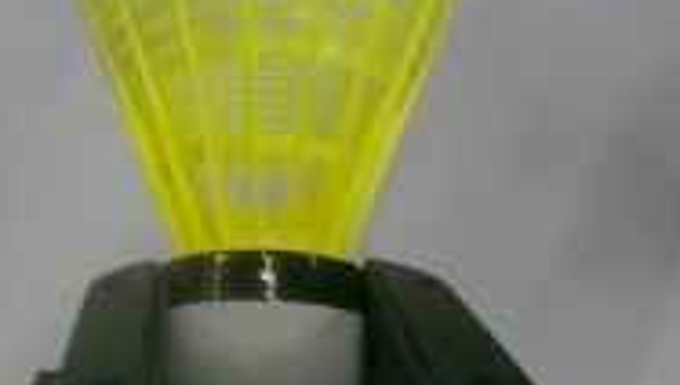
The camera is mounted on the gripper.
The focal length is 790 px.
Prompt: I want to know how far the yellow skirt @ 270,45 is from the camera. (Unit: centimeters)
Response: 8.5

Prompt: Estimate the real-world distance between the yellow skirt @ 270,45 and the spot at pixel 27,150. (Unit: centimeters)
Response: 16.0

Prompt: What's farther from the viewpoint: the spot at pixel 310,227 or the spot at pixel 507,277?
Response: spot at pixel 507,277

